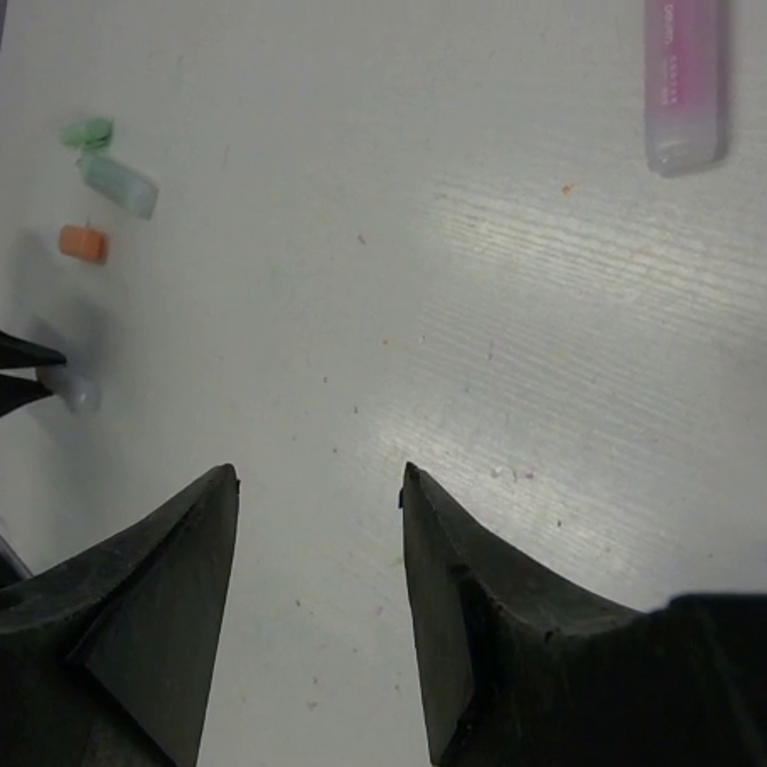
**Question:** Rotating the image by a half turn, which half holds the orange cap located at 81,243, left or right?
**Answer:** right

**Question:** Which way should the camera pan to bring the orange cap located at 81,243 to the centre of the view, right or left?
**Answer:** left

